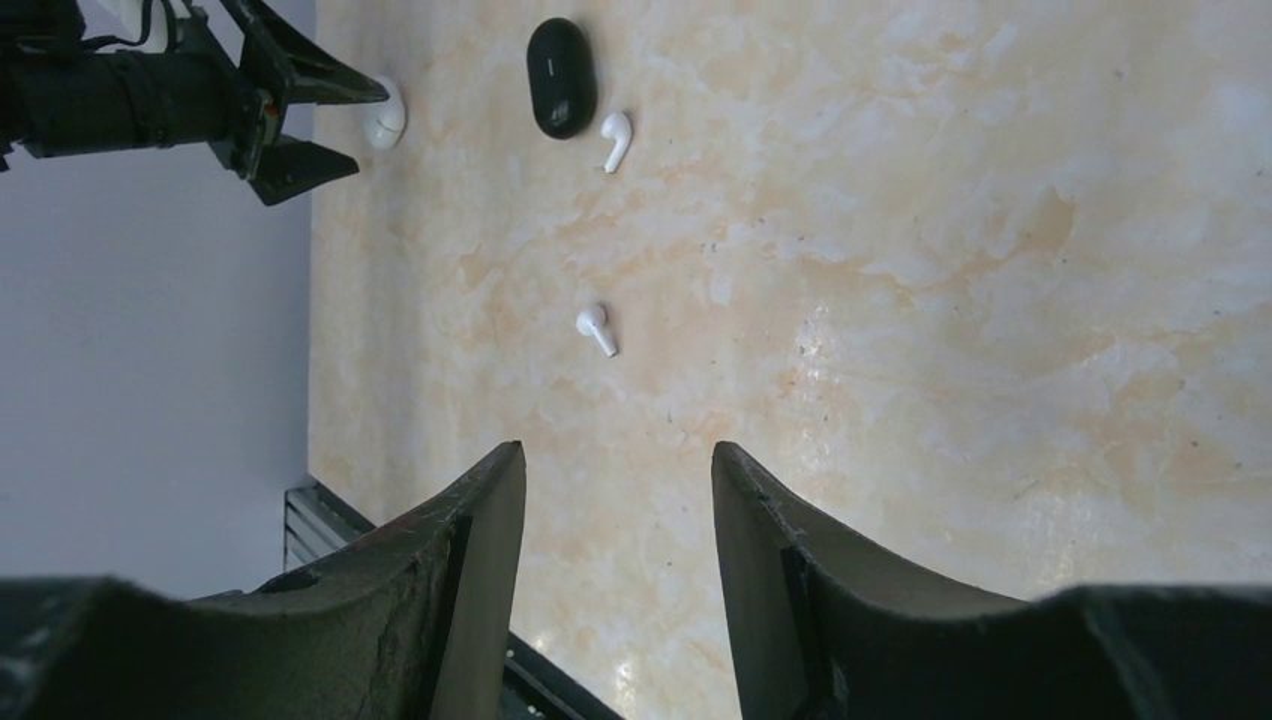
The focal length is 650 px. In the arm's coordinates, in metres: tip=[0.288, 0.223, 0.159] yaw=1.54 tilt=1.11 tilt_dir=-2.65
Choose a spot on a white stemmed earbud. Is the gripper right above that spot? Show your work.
White stemmed earbud: at (615, 128)
Going straight down, the gripper lands at: (890, 424)
Offset right in the picture ≈ -0.137 m
Offset up in the picture ≈ 0.148 m
Picture right, in the arm's axes = (cos(yaw), sin(yaw)) = (cos(1.54), sin(1.54)) = (0.031, 1.000)
Picture up, in the arm's axes = (-sin(yaw), cos(yaw)) = (-1.000, 0.031)
Move = offset right · picture right + offset up · picture up = -0.137 · (0.031, 1.000) + 0.148 · (-1.000, 0.031) = (-0.152, -0.132) m
New position = tip + move = (0.288, 0.223) + (-0.152, -0.132) = (0.136, 0.091) m
Distance to move = √((-0.152)² + (-0.132)²) = 0.201 m
Lined up (within 0.02 m)? 0.201 ≥ 0.02, so no
